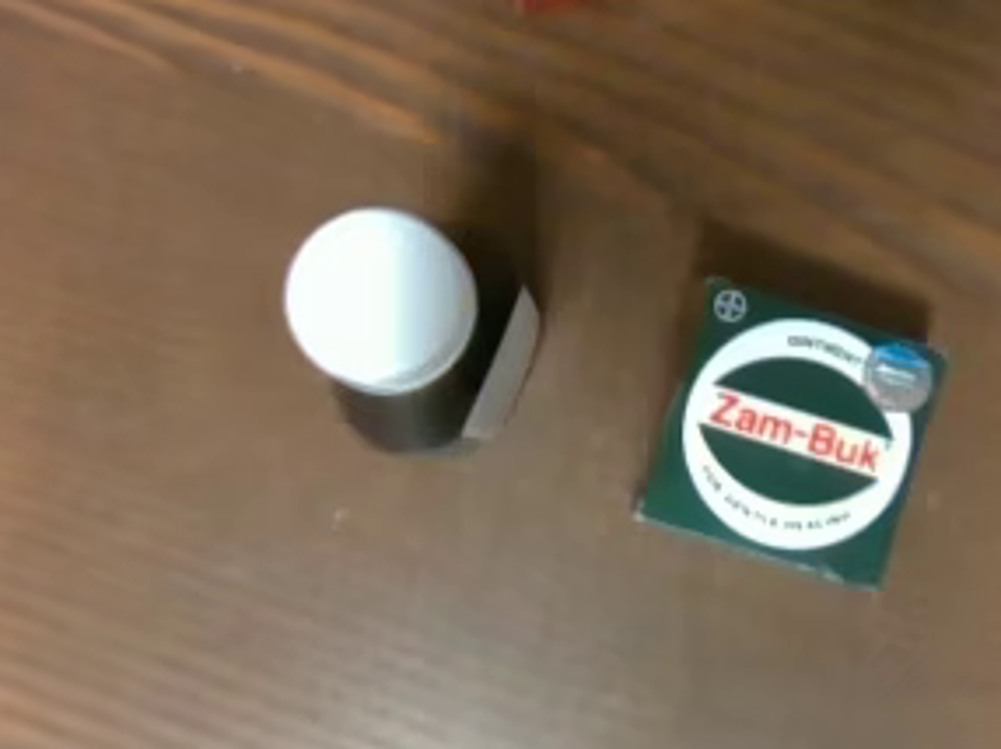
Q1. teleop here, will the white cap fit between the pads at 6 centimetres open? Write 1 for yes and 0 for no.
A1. 1

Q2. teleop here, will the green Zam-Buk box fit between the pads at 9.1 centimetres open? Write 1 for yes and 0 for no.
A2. 1

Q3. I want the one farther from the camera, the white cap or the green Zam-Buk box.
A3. the green Zam-Buk box

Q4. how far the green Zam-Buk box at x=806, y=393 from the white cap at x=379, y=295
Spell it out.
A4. twelve centimetres

